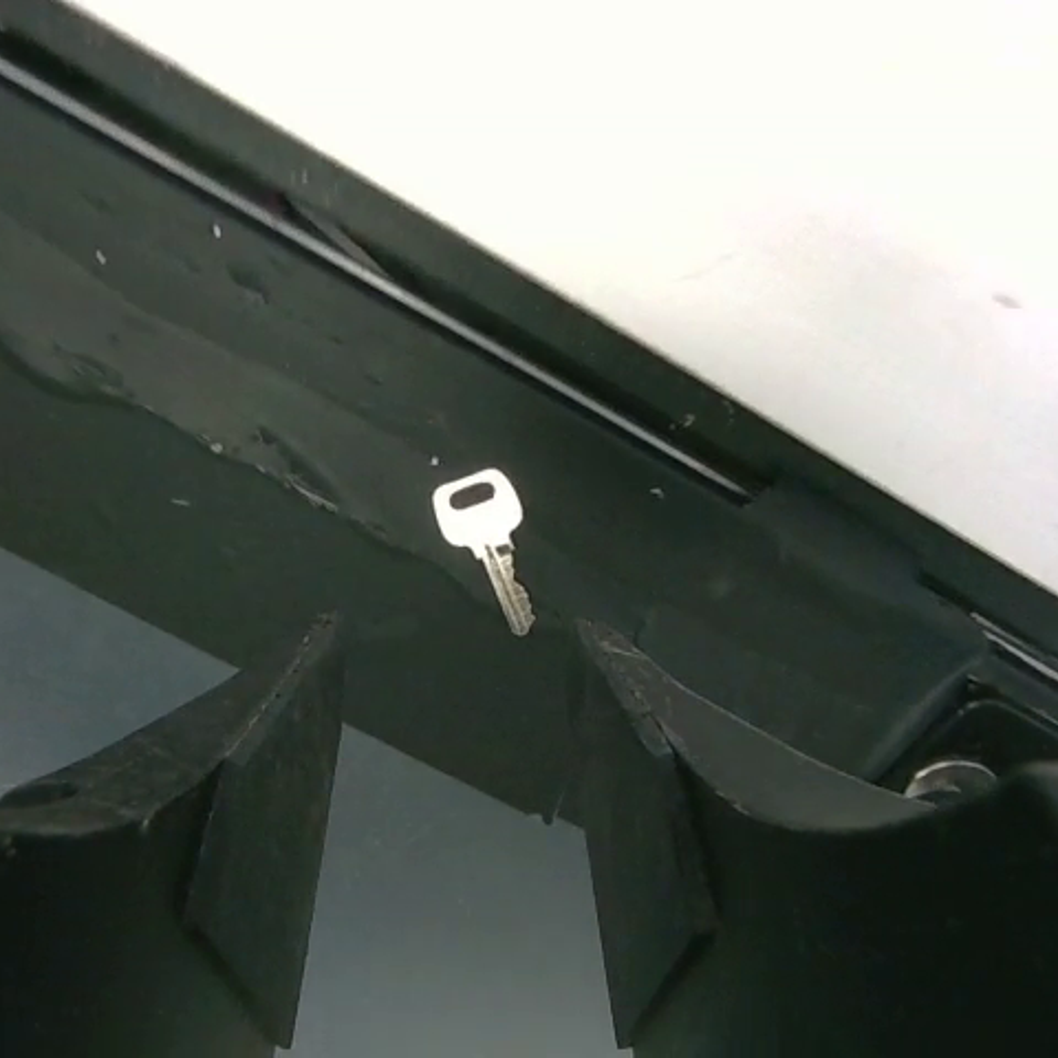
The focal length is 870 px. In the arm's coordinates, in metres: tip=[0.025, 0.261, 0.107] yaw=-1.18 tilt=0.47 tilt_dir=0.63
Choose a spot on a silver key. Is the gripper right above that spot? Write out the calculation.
Silver key: at (479, 508)
Spot straight below the gripper: (505, 437)
Gap right in the picture ~ -0.007 m
Gap up in the picture ~ -0.022 m
Picture right, in the arm's axes = (cos(yaw), sin(yaw)) = (cos(-1.18), sin(-1.18)) = (0.381, -0.925)
Picture up, in the arm's axes = (-sin(yaw), cos(yaw)) = (0.925, 0.381)
Move = gap right * picture right + gap up * picture up = -0.007 * (0.381, -0.925) + (-0.022) * (0.925, 0.381) = (-0.023, -0.002) m
New position = tip + move = (0.025, 0.261) + (-0.023, -0.002) = (0.002, 0.259) m
Length of the move = sqrt((-0.023)**2 + (-0.002)**2) = 0.023 m
Lined up (within 0.02 m)? 0.023 >= 0.02, so no
